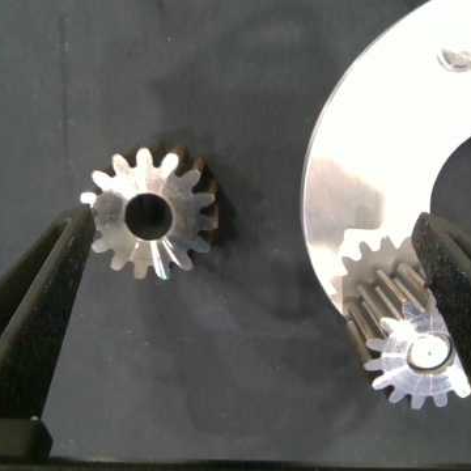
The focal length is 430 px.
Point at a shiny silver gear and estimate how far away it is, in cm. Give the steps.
Location: (144, 178)
Edges: (137, 152), (165, 278)
Apparent size = sqrt((165 - 137)**2 + (278 - 152)**2) = 129 px
True size ~ 4.0 cm
Distance from the camera = focal length * true size / apparent size = 430 * 4.0 / 129 = 13.3 cm
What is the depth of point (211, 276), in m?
0.163
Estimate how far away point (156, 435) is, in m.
0.188
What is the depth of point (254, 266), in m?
0.161
